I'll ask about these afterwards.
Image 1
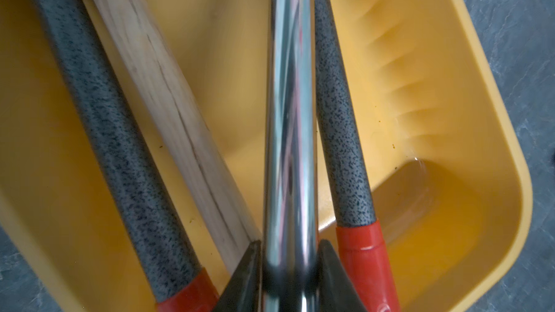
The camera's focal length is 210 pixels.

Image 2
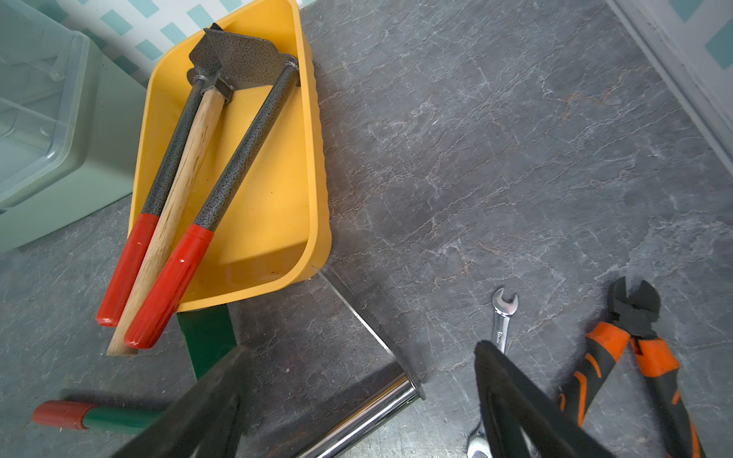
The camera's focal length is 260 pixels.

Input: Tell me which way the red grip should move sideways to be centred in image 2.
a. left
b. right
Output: b
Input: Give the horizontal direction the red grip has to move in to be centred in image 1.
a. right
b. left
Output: b
